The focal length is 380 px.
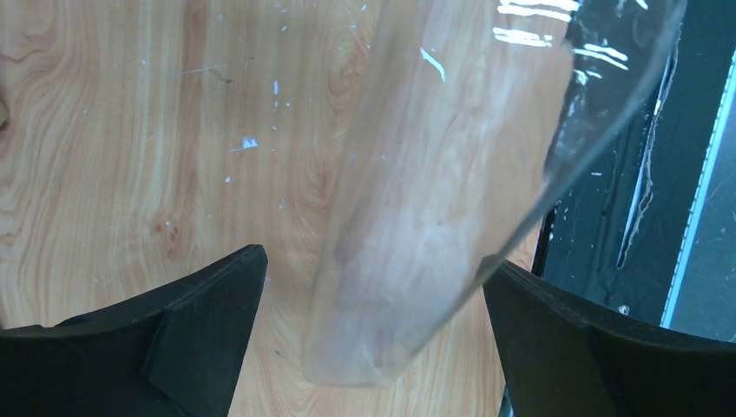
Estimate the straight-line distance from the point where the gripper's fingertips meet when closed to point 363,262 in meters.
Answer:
0.132

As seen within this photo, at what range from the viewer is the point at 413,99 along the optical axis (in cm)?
26.4

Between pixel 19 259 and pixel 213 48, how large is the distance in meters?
0.191

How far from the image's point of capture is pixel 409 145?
0.269m

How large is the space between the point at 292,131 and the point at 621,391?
0.763ft

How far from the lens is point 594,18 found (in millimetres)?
270

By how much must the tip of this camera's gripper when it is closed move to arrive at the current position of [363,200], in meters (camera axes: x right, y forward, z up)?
(-0.008, 0.122, 0.027)

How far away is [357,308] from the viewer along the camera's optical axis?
28.5cm

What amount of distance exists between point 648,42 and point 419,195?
0.679ft

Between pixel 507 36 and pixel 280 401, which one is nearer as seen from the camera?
pixel 507 36

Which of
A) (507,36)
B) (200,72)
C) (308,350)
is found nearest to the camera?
(200,72)

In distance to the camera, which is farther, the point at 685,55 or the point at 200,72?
the point at 685,55

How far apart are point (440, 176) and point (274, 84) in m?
0.132

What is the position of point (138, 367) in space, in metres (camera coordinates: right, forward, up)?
(-0.046, 0.072, -0.030)

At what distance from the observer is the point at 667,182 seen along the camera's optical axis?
0.976 ft

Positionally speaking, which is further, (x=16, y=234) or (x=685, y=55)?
(x=685, y=55)

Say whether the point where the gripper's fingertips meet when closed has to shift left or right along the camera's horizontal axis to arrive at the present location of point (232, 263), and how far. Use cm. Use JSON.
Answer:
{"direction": "left", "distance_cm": 4.6}

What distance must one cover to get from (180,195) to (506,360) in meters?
0.228

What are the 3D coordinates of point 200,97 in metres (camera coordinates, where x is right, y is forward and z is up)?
(-0.114, 0.245, 0.075)

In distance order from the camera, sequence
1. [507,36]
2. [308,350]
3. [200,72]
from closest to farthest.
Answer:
[200,72]
[507,36]
[308,350]

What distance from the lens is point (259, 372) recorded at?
283 mm

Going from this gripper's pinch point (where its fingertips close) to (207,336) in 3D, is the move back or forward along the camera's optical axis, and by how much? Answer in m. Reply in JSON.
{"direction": "back", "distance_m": 0.049}

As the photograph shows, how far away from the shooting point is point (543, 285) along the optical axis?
0.111 meters

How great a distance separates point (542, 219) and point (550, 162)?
44 millimetres

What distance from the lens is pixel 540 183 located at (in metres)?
0.287

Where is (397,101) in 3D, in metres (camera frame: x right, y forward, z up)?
(0.016, 0.262, 0.078)

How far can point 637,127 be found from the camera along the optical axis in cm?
28.8
